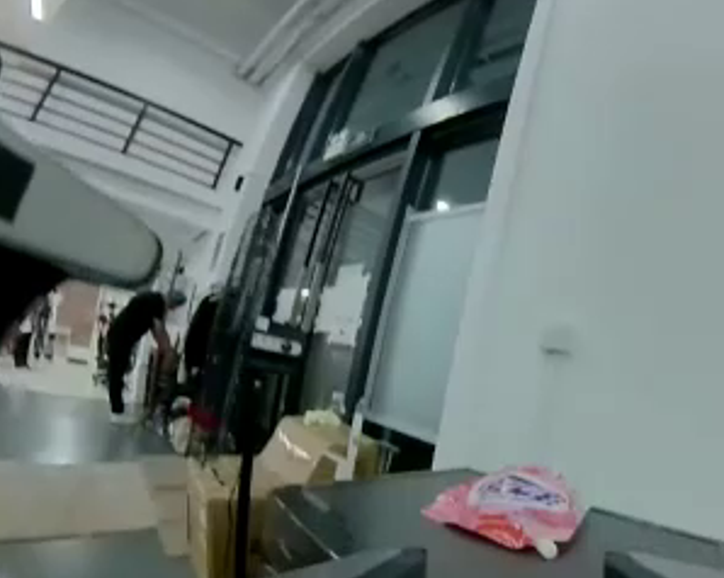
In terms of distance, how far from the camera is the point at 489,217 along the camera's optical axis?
1.279m

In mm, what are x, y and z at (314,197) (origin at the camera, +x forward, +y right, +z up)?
(3437, -428, 795)

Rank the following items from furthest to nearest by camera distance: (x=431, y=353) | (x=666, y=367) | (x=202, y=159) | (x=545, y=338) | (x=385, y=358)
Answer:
(x=202, y=159) > (x=385, y=358) > (x=431, y=353) > (x=545, y=338) > (x=666, y=367)

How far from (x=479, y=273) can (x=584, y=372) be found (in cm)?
51.7

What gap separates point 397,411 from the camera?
6.070ft

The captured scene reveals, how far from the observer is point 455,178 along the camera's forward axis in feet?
7.129

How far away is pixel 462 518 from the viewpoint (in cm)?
42.8

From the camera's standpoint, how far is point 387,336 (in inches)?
82.03

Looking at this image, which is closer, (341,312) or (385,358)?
(385,358)

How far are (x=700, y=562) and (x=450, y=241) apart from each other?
1.767 meters

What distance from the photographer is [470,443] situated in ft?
3.479

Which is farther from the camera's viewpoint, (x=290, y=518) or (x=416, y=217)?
(x=416, y=217)

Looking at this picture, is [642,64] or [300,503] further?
[642,64]

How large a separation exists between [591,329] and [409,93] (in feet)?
8.682

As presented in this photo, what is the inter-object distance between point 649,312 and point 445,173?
1.717 meters

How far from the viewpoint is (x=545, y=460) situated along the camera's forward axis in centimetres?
84.2

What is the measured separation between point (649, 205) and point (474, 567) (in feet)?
3.361

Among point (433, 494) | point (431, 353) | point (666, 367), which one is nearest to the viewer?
point (433, 494)

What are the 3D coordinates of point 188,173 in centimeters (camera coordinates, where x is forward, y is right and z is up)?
(511.6, -232.5, 153.6)

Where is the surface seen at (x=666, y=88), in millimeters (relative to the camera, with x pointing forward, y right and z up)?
(886, 892, 723)

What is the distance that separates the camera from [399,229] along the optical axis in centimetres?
222.8

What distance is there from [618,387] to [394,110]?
2821 mm

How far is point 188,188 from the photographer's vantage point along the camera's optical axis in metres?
4.998
